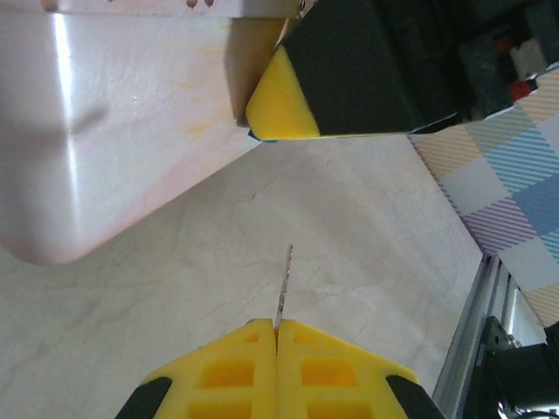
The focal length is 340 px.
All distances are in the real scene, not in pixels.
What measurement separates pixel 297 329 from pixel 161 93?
0.071 metres

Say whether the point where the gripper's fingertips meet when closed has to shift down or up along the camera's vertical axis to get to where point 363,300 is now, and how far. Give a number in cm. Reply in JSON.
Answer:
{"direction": "down", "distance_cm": 4.8}

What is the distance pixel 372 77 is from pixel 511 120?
62.7 centimetres

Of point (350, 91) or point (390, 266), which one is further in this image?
point (390, 266)

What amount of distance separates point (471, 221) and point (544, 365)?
36.6cm

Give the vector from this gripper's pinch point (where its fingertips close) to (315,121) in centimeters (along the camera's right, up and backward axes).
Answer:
(1.4, 6.7, -3.1)

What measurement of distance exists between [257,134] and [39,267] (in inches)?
4.82

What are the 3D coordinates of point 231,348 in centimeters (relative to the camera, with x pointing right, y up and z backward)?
(-0.9, -3.0, -7.5)

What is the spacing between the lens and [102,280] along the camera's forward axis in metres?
0.179

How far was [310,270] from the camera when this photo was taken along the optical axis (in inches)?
11.33

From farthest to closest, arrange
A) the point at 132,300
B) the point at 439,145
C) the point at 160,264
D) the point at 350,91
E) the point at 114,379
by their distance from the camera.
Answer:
1. the point at 439,145
2. the point at 160,264
3. the point at 132,300
4. the point at 114,379
5. the point at 350,91

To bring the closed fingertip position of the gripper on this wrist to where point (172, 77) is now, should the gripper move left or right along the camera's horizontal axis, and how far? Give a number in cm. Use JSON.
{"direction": "left", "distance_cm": 2.9}

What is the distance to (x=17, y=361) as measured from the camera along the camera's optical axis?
5.60 inches

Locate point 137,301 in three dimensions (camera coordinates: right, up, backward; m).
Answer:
(-0.074, -0.049, -0.185)

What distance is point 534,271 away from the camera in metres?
0.626

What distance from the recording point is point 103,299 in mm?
175

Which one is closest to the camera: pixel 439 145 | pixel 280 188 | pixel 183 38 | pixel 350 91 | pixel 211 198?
pixel 183 38

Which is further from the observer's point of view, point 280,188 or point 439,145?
point 439,145

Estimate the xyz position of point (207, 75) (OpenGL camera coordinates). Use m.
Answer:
(-0.021, 0.043, -0.108)

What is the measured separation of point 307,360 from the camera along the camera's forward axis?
0.233 feet

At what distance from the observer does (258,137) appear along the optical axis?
0.144 meters

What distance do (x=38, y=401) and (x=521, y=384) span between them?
425 mm

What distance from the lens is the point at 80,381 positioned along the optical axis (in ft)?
0.502

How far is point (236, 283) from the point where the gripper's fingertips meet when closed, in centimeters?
14.3

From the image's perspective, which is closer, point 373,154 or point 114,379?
point 114,379

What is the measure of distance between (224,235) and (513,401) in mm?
357

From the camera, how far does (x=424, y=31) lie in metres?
0.101
